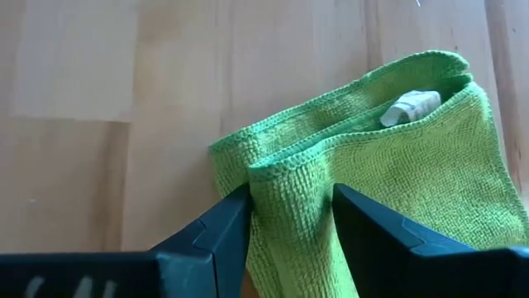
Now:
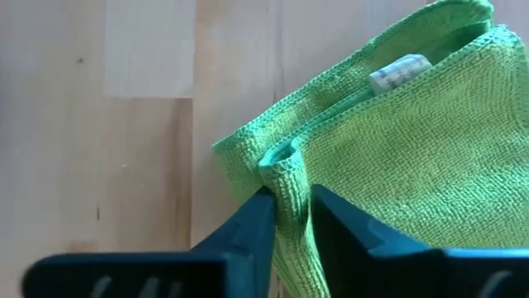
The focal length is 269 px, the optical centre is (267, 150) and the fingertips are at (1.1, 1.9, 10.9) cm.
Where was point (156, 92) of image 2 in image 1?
[85, 113]
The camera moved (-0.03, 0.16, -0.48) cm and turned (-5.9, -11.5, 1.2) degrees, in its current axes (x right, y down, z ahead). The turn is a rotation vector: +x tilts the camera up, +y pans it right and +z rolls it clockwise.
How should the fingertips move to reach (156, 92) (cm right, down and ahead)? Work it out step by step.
Match in image 1: (85, 113)
Lens distortion: small
Without the rotation = (85, 113) rotated by (5.9, 11.5, -1.2) degrees = (152, 93)
Shift in x = 152 - 156 = -4 px, too small to triangulate
Estimated depth ~ 13.3 cm
Right of the camera = (x - centre x) * depth / focal length = (156 - 267) * 13.3 / 269 = -5.5 cm
Down from the camera = (y - centre y) * depth / focal length = (92 - 150) * 13.3 / 269 = -2.9 cm
Offset = (right, down, depth) - fingertips = (-5.5, -2.9, 13.3) - (1.1, 1.9, 10.9) = (-6.6, -4.8, 2.4) cm
Would closing now pinch that exact spot? no
